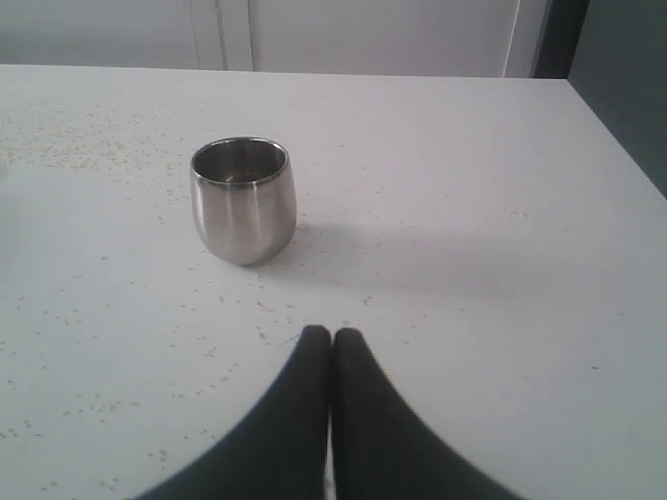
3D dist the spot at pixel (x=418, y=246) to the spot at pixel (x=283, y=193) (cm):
11.8
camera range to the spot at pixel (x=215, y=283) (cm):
37.7
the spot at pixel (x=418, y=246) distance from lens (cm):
41.0
